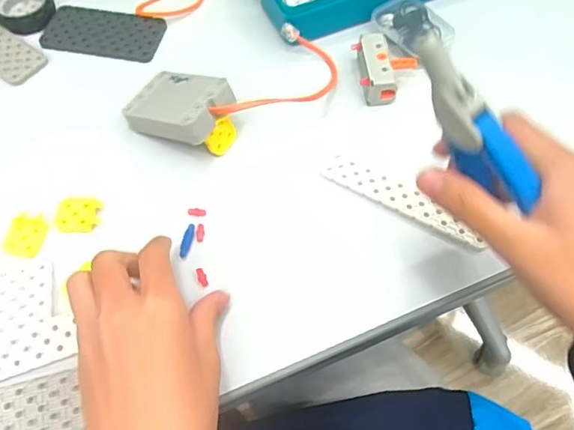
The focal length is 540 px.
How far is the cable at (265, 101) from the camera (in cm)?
40.5
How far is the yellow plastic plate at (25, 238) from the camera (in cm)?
35.8
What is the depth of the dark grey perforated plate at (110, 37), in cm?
45.8
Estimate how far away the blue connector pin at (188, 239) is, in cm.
36.0
